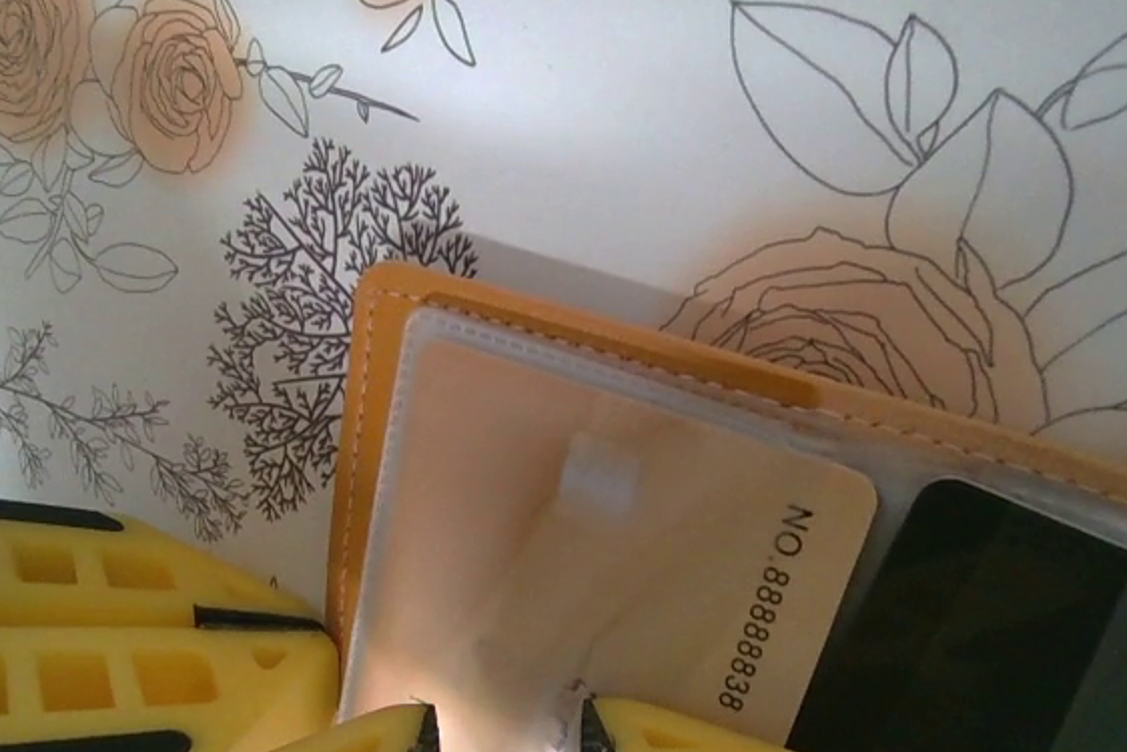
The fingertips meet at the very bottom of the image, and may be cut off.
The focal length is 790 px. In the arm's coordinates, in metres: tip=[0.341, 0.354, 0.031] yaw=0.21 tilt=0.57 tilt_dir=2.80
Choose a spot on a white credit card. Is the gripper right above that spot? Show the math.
White credit card: pixel (658, 560)
Going straight down, the gripper lands at: (537, 710)
Error right in the image ≈ 0.016 m
Error up in the image ≈ 0.022 m
Image right, in the arm's axes = (cos(yaw), sin(yaw)) = (cos(0.21), sin(0.21)) = (0.978, 0.208)
Image up, in the arm's axes = (-sin(yaw), cos(yaw)) = (-0.208, 0.978)
Move = error right × image right + error up × image up = 0.016 × (0.978, 0.208) + 0.022 × (-0.208, 0.978) = (0.011, 0.025) m
Target = tip + move = (0.341, 0.354) + (0.011, 0.025) = (0.352, 0.379) m
Distance to move = √(0.011² + 0.025²) = 0.027 m
Lined up (within 0.02 m)? 0.027 ≥ 0.02, so no
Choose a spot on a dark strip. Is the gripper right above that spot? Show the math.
Dark strip: pixel (947, 640)
Going straight down, the gripper lands at: (537, 710)
Error right in the image ≈ 0.045 m
Error up in the image ≈ 0.018 m
Image right, in the arm's axes = (cos(yaw), sin(yaw)) = (cos(0.21), sin(0.21)) = (0.978, 0.208)
Image up, in the arm's axes = (-sin(yaw), cos(yaw)) = (-0.208, 0.978)
Move = error right × image right + error up × image up = 0.045 × (0.978, 0.208) + 0.018 × (-0.208, 0.978) = (0.040, 0.027) m
Target = tip + move = (0.341, 0.354) + (0.040, 0.027) = (0.381, 0.381) m
Distance to move = √(0.040² + 0.027²) = 0.048 m
Lined up (within 0.02 m)? 0.048 ≥ 0.02, so no
